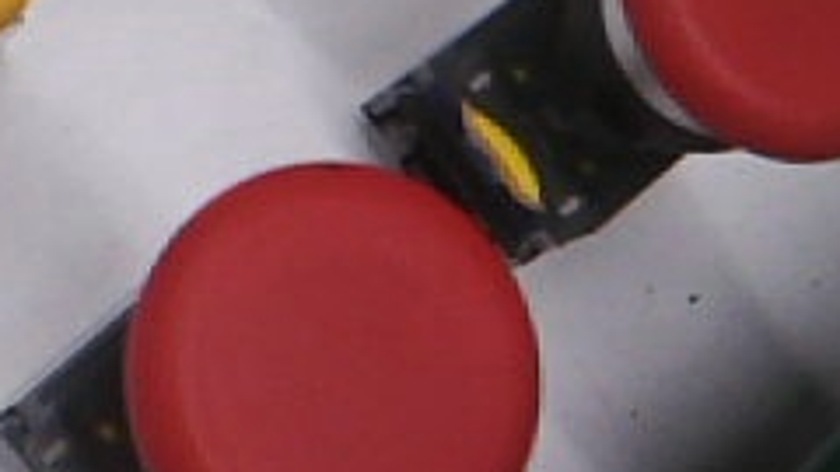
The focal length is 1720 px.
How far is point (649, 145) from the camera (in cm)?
19.9
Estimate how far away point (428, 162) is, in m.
0.233
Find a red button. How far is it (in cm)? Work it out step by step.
Pixel: (330, 351)
Edge pixels: (127, 379), (537, 379)
Size in the image = 537 - 127 = 410 px
Real size ~ 3.8 cm
Depth = focal length * real size / size in the image = 1720 * 3.8 / 410 = 15.9 cm
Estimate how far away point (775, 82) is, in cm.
17.5
